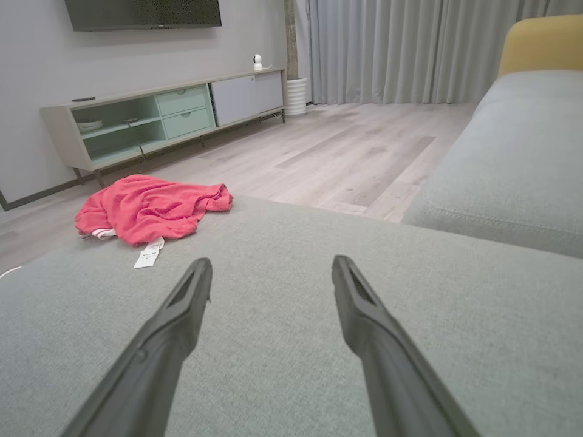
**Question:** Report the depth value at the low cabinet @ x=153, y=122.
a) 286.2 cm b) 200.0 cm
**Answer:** b)

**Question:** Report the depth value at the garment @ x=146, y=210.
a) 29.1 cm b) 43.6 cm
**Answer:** b)

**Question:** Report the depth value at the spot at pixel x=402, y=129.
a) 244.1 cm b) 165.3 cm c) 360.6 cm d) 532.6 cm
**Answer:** a)

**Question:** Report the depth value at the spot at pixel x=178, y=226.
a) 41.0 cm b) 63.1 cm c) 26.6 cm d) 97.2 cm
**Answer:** a)

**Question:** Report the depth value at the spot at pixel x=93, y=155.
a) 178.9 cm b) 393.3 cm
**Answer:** a)

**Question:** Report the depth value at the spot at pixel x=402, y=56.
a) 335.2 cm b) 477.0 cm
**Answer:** a)

